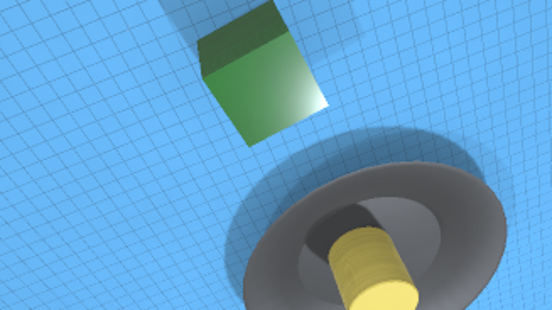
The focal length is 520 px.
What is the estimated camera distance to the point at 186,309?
0.333m

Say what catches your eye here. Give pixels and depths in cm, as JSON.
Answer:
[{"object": "plate", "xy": [426, 231], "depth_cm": 32.7}, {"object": "block", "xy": [259, 74], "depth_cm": 20.7}, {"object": "cylinder", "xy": [372, 278], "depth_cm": 28.2}]

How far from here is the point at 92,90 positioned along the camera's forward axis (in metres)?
0.239

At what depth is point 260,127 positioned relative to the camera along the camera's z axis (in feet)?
0.724

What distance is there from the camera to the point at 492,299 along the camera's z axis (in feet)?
1.270

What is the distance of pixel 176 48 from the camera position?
235 mm

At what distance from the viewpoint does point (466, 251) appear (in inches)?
13.13

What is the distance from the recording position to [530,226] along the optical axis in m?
0.349
